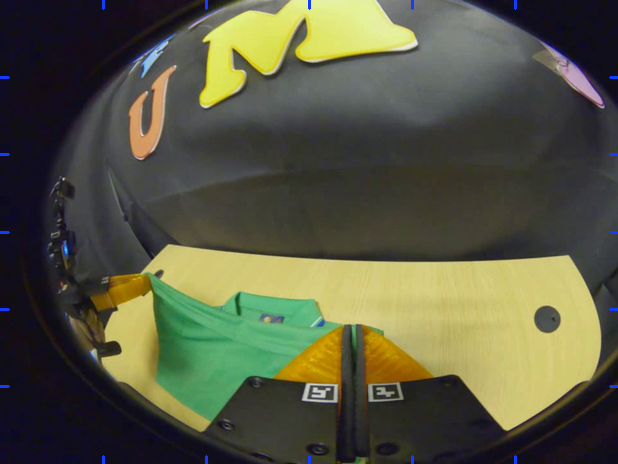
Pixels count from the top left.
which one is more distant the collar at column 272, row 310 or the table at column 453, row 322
The collar
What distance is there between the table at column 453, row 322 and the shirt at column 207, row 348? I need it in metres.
0.363 meters
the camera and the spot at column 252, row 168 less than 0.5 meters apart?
Yes
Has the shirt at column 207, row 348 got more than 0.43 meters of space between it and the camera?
No
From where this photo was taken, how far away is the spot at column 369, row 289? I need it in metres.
0.294 meters
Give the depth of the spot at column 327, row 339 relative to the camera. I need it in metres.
0.114 meters
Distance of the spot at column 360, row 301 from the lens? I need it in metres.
0.278 meters
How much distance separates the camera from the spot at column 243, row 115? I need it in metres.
0.256 meters
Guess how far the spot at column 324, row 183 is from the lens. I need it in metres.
0.283 meters
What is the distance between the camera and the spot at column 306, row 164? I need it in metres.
0.273 meters
